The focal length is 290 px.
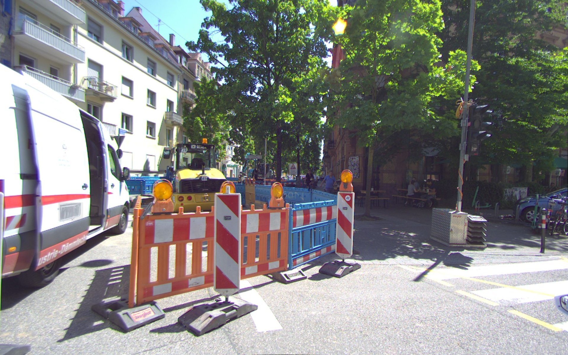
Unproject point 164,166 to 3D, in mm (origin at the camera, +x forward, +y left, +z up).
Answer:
(33714, 14131, 1505)

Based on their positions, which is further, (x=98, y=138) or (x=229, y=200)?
(x=229, y=200)

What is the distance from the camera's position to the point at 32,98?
3.05 meters

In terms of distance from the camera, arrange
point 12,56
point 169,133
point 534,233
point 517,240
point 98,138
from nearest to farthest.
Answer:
1. point 12,56
2. point 98,138
3. point 517,240
4. point 534,233
5. point 169,133

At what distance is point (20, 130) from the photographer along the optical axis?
2798mm

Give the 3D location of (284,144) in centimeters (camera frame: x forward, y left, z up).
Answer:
(2138, 13, 248)

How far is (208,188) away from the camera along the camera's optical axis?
8781 mm

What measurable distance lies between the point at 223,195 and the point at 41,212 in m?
6.51

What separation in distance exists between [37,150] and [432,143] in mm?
16112

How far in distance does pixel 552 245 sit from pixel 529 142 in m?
6.43

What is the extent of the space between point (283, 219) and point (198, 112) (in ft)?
113

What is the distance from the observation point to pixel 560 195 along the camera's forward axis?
10553 millimetres

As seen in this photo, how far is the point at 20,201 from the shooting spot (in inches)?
90.0

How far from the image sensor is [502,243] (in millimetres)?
7014

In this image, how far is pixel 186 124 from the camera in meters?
33.5

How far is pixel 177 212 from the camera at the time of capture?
3219 millimetres

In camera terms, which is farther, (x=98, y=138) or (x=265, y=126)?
(x=265, y=126)

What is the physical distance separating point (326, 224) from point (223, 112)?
68.4 feet

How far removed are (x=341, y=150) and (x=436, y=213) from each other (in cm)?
1625

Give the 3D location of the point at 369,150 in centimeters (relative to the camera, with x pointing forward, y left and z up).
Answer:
(1948, -557, 189)

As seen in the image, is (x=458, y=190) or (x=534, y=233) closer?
(x=534, y=233)

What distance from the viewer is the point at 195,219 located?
30.8 feet

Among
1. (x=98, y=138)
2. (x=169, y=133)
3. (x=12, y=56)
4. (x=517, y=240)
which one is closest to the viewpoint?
(x=12, y=56)
